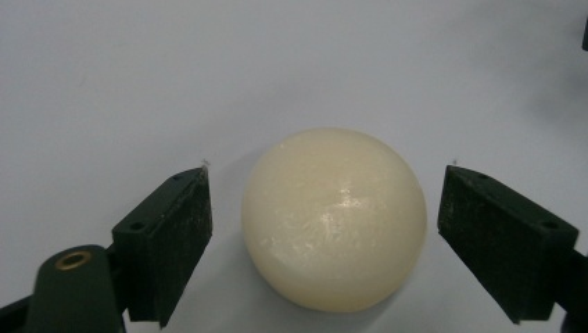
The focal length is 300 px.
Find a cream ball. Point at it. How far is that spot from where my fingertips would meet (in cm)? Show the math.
Where the fingertips would meet: at (319, 186), depth ≈ 11.4 cm
Cream ball: at (333, 211), depth ≈ 9.8 cm
Forward = object depth - fingertip depth = 9.8 - 11.4 = -1.6 cm
Right of the fingertips ≈ 0.3 cm
Down from the fingertips ≈ 0.7 cm
Distance = sqrt(forward^2 + right^2 + down^2) = sqrt((-1.6)^2 + 0.3^2 + 0.7^2) = 1.8 cm
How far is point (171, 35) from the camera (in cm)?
19.6
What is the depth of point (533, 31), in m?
0.214
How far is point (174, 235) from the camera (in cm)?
7.3
